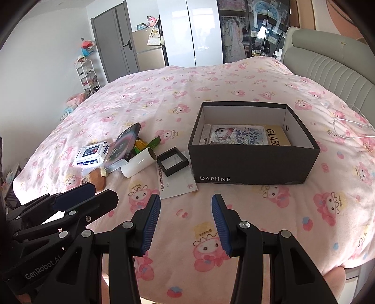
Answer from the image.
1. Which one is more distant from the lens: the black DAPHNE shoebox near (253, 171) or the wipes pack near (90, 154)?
Probably the wipes pack.
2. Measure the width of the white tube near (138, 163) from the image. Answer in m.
The white tube near (138, 163): about 0.042 metres.
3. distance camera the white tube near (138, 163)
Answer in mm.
The depth is 362 millimetres.
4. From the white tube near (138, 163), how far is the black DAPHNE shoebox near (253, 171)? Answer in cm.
About 27.9 centimetres apart.
